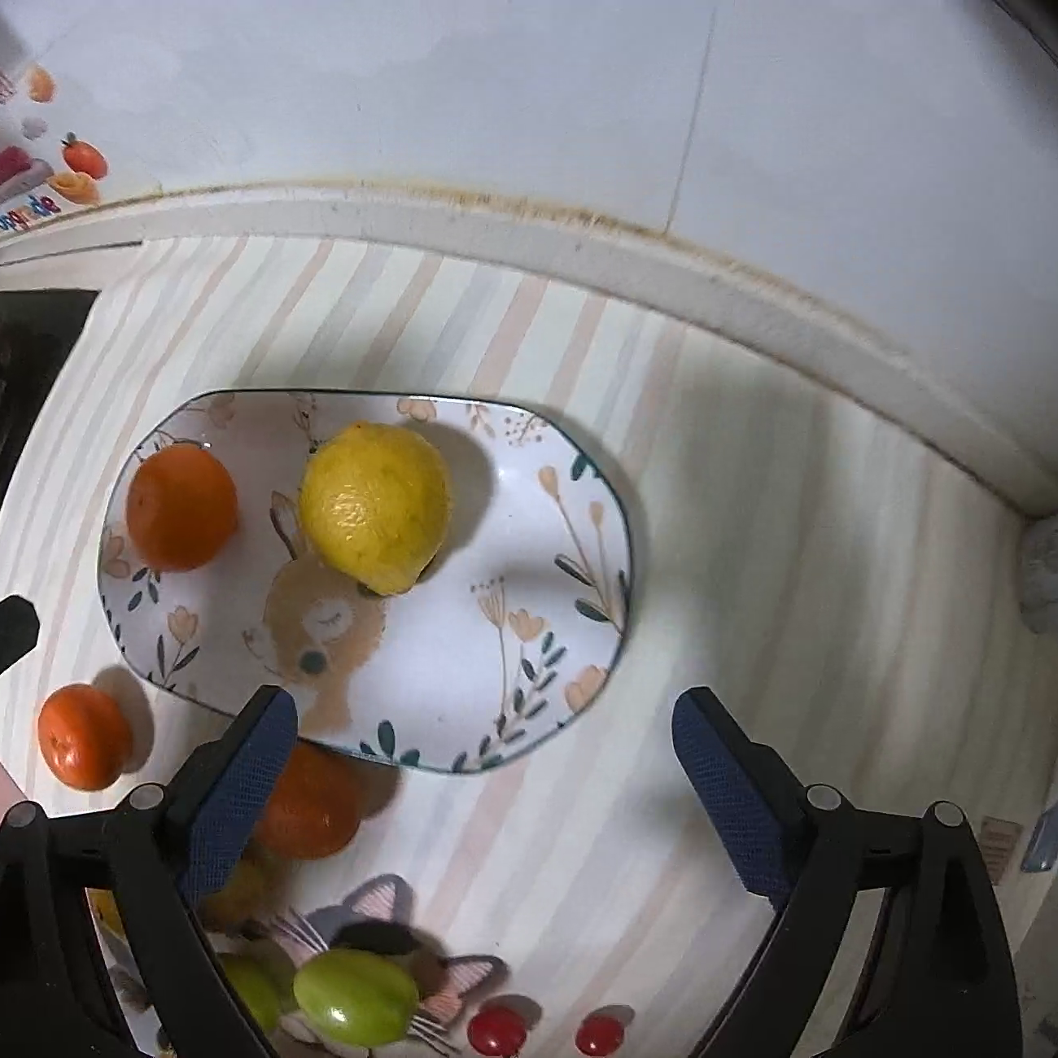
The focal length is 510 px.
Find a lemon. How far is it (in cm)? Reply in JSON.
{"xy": [374, 490], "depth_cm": 17.2}
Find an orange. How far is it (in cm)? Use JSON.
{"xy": [181, 512], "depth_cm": 19.7}
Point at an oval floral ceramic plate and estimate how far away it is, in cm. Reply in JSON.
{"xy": [456, 674], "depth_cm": 21.3}
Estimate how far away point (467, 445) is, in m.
0.222
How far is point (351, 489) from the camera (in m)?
0.172
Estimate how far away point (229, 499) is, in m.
0.212
